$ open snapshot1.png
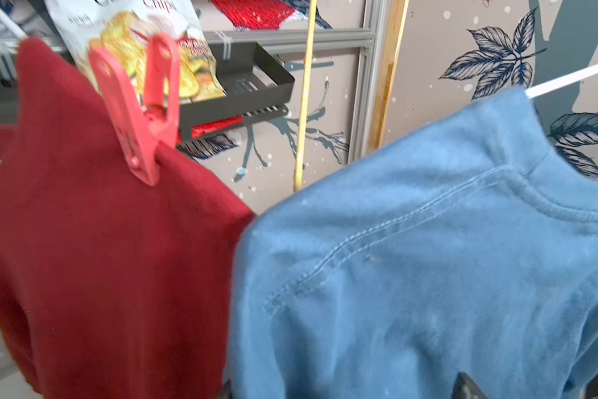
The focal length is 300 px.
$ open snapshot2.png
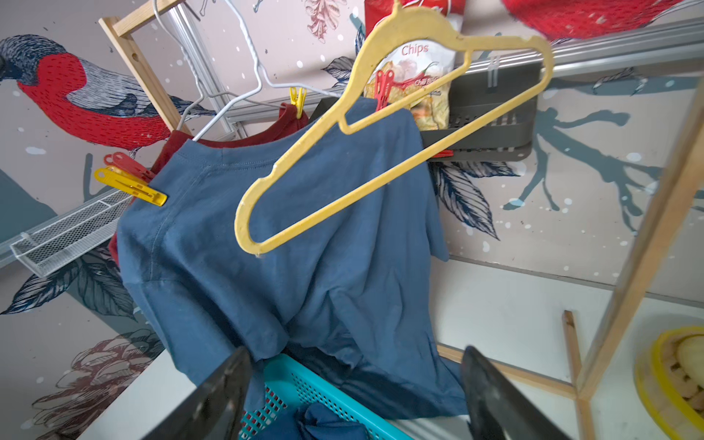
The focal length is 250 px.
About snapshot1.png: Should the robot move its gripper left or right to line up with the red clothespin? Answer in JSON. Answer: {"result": "left"}
